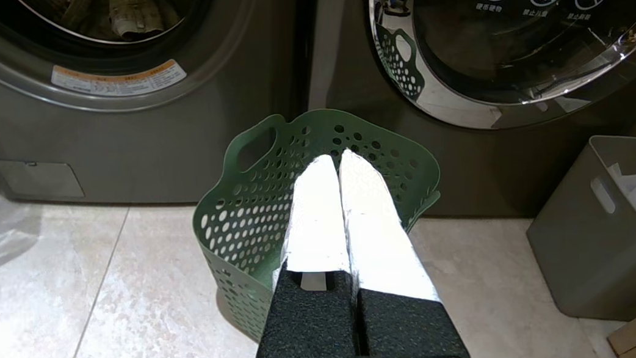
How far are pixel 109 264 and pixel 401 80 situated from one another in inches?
27.46

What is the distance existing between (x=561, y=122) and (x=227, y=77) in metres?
0.643

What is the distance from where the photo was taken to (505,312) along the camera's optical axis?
84.3 centimetres

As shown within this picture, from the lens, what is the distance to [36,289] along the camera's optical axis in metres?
0.766

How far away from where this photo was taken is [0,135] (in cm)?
74.7

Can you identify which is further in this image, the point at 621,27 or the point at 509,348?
the point at 509,348

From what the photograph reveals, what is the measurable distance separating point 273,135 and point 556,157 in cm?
60.1

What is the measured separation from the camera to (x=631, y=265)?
70.5 cm

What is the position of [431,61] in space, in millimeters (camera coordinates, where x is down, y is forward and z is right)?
(-198, 670, 189)

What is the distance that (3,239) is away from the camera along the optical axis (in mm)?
834

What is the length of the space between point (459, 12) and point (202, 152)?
1.782 feet

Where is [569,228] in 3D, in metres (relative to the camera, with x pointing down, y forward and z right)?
(0.100, 0.822, 0.515)

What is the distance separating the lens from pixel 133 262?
0.828 metres

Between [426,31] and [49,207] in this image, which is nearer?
[426,31]

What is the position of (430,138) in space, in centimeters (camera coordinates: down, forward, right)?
(-8.1, 79.0, 22.1)

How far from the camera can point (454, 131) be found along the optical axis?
0.778 meters

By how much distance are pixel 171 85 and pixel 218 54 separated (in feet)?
0.357

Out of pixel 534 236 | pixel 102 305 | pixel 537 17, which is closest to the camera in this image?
pixel 537 17

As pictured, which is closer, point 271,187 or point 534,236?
point 271,187

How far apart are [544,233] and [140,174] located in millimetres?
910

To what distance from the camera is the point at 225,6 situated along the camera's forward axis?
2.056 feet

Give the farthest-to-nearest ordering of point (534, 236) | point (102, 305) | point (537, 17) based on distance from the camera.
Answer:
point (534, 236) → point (102, 305) → point (537, 17)

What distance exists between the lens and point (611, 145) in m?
0.795
